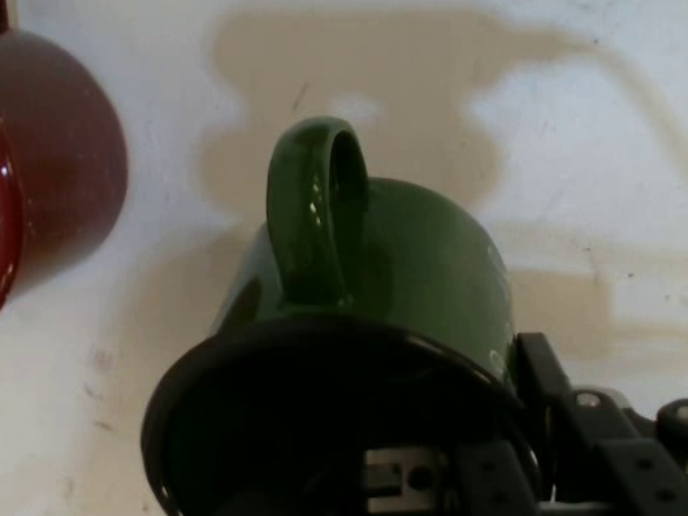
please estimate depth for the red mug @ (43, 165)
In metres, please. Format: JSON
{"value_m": 0.210}

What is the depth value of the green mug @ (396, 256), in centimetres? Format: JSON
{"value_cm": 16.0}

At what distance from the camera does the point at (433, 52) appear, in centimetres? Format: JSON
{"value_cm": 26.1}

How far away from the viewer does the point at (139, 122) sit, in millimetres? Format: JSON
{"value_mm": 277}

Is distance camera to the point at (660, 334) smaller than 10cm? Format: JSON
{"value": false}

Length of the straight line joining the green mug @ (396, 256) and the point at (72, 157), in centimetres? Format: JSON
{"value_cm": 11.8}

